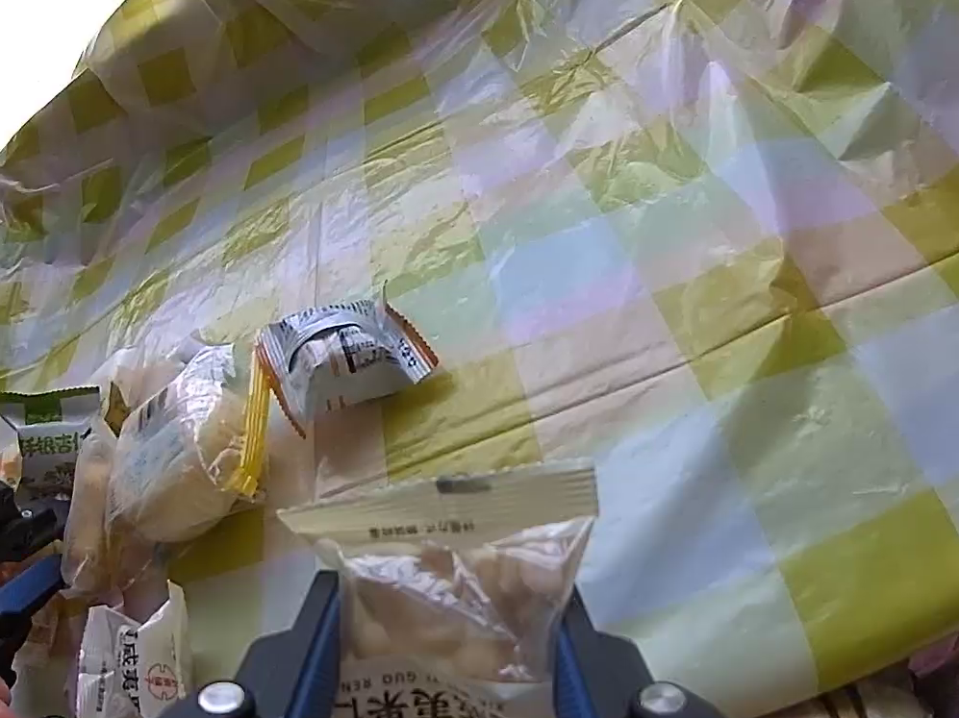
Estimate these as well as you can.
**Question:** The orange-edged silver sachet remains still. In the picture, must the crinkled yellow-green check plastic cloth located at <772, 243> travel down or up to get to it?
**Answer:** down

**Question:** which way would the crinkled yellow-green check plastic cloth located at <772, 243> have to go, left or right, to be in the middle of the frame horizontally?
**Answer:** left

**Question:** Could you check if the crinkled yellow-green check plastic cloth located at <772, 243> is to the left or right of the orange-edged silver sachet in this image?
**Answer:** right

**Question:** if the fingers only open to 20 millimeters, is the orange-edged silver sachet narrow enough for them?
**Answer:** no

